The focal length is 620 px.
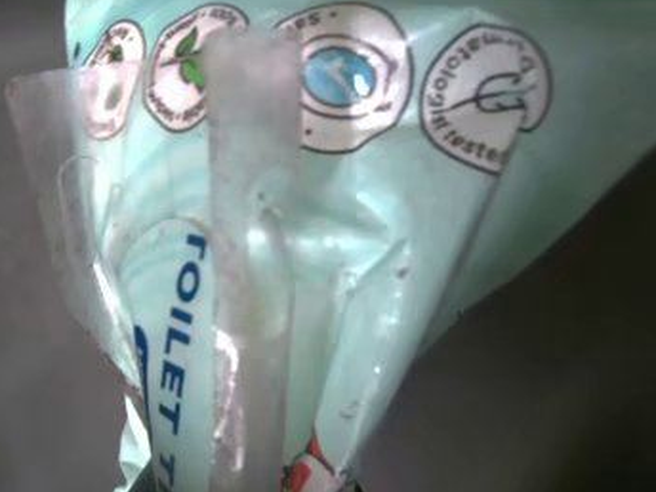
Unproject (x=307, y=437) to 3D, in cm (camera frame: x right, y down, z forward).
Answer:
(-0.2, 2.1, 6.8)

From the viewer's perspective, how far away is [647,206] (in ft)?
0.622

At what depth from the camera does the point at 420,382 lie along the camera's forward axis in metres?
0.183

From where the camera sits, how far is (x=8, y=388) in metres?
0.164

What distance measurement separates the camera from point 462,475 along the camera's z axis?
0.186 meters

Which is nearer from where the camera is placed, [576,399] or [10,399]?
[10,399]

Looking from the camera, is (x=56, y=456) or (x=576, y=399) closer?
(x=56, y=456)

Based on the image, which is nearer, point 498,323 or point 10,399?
point 10,399

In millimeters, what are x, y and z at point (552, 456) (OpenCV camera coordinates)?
(65, 62, 190)

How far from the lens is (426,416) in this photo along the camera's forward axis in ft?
0.601

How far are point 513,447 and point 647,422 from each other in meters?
0.040

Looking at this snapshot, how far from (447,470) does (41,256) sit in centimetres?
13.1

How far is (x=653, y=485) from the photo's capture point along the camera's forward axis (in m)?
0.196

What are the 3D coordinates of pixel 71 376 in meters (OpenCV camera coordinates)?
(-0.072, 0.037, 0.166)

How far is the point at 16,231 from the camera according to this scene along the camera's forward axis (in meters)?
0.159

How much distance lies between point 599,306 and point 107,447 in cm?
14.8

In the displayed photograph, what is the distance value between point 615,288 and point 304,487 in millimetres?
151

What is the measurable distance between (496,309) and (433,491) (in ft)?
0.184

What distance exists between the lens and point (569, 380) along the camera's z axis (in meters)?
0.190

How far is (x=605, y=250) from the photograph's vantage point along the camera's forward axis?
19.0 centimetres

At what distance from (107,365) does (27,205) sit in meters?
0.050
